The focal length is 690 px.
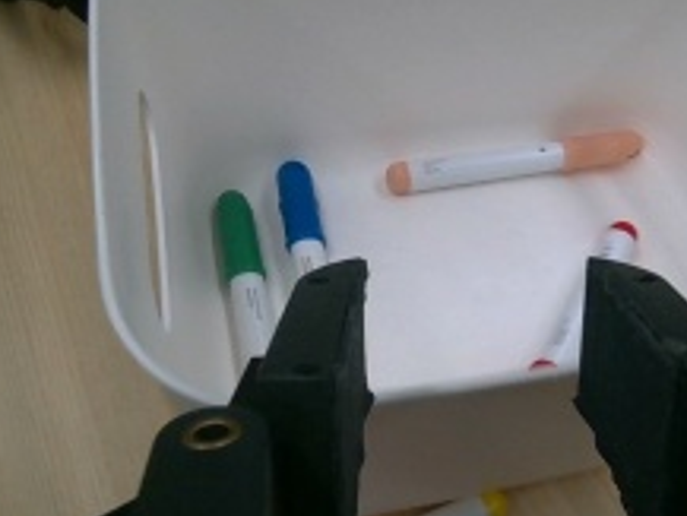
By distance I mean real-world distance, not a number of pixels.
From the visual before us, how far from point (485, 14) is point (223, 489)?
260 mm

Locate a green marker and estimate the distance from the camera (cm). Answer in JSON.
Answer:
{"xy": [242, 267], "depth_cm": 29.0}

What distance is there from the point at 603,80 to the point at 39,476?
29.4 cm

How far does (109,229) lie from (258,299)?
139mm

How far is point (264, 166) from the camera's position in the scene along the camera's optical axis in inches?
12.67

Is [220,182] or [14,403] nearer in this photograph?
[14,403]

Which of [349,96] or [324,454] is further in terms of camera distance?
[349,96]

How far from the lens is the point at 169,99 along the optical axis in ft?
0.84

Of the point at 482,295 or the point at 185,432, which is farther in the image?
the point at 482,295

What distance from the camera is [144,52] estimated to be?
22.9 centimetres

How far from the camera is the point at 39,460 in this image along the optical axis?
268 mm

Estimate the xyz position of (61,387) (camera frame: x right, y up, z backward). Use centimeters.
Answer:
(-11.0, -5.1, -28.4)

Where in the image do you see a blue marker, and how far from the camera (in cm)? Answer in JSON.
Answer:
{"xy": [302, 213], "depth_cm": 30.3}

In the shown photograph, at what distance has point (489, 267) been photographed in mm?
313

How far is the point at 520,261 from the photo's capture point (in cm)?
31.6

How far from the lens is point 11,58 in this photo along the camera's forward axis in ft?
1.24

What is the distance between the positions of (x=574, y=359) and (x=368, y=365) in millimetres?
89

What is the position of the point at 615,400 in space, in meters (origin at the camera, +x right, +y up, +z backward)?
(0.035, -0.018, -0.085)

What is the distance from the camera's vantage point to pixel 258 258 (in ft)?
0.97
